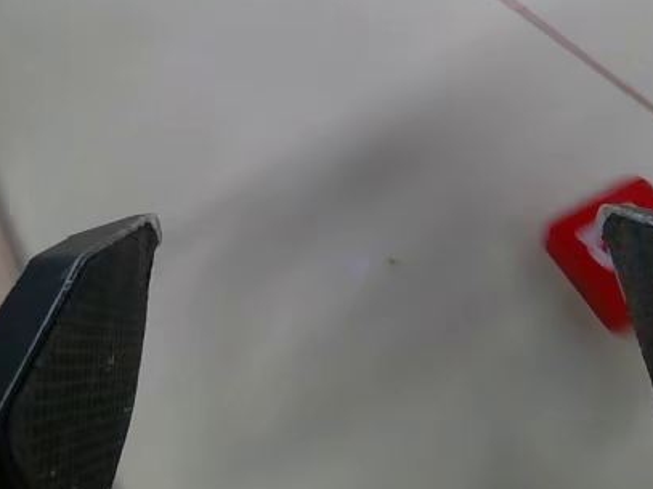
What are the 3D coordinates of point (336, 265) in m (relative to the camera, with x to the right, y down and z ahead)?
(0.002, 0.005, 0.164)

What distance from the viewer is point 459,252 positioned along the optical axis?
6.37 inches

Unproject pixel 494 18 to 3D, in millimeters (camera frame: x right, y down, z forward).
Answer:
(54, -73, 198)

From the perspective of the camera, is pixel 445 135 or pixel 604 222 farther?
pixel 445 135

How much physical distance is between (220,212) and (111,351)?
96 millimetres

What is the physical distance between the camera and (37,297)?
0.069 m

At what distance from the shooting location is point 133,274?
9.0 cm

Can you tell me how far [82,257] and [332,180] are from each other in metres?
0.106

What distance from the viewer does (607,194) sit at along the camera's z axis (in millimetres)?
164

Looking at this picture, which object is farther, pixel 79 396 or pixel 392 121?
pixel 392 121

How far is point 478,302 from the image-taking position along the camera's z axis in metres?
0.155

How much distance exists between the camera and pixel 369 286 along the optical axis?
16.0 cm

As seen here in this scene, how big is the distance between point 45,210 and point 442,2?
0.140 metres

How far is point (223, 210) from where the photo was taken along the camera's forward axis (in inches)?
6.81

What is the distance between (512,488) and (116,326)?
0.262 feet

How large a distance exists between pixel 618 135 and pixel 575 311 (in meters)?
0.056

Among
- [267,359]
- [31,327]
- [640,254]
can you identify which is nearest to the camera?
[31,327]

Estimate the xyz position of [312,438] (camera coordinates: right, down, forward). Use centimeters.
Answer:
(-0.3, 4.2, 14.0)

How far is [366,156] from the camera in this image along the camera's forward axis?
0.178m

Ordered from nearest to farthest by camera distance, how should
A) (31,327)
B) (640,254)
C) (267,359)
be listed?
(31,327), (640,254), (267,359)

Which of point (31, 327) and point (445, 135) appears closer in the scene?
point (31, 327)

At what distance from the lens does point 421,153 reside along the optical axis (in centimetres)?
17.7
